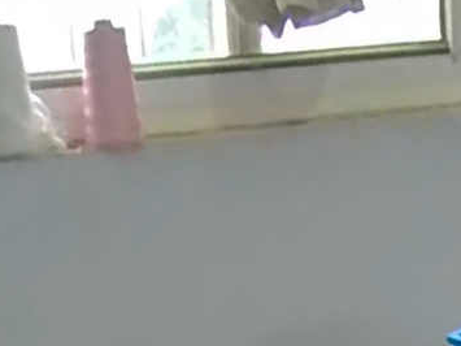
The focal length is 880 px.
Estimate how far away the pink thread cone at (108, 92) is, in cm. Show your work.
Opposite edges: (105, 19), (113, 150)
Actual size ≈ 18.2 cm
Size in pixels = √((113 − 105)² + (150 − 19)²) = 131 px
Depth = focal length × actual size ÷ size in pixels = 880 × 18.2 ÷ 131 = 122.3 cm
